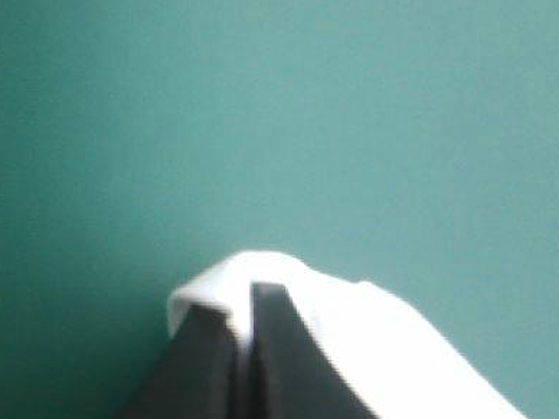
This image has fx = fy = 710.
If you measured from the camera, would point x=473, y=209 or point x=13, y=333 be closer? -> Point x=13, y=333.
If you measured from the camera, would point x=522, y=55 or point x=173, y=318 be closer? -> Point x=173, y=318.
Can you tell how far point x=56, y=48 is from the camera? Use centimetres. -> 16 centimeters.
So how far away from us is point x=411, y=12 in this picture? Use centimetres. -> 18 centimeters.
